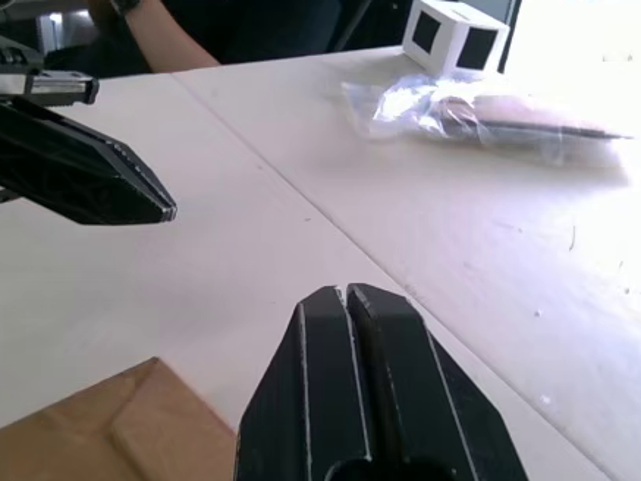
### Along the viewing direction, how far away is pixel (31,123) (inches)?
7.7 in.

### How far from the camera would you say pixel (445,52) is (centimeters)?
68.1 cm.

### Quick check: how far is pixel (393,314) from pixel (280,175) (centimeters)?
41.4 cm.

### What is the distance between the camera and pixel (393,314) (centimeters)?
7.8 cm.

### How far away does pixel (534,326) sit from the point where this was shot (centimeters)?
33.3 cm.

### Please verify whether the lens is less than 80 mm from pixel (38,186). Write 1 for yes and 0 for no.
0

